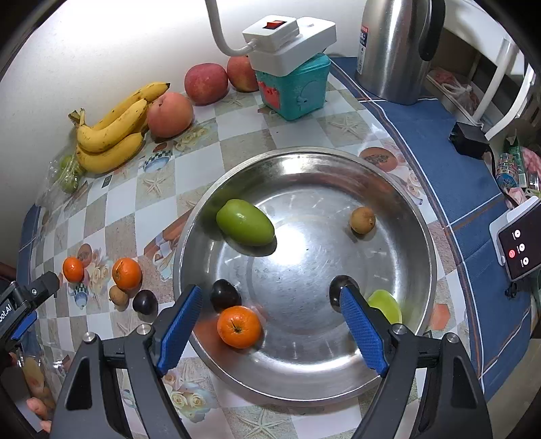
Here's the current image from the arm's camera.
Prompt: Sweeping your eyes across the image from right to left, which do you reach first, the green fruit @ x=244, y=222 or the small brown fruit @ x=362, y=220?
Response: The small brown fruit.

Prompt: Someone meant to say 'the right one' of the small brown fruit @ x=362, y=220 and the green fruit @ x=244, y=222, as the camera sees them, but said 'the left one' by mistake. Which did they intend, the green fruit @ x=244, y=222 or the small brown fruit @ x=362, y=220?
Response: The small brown fruit.

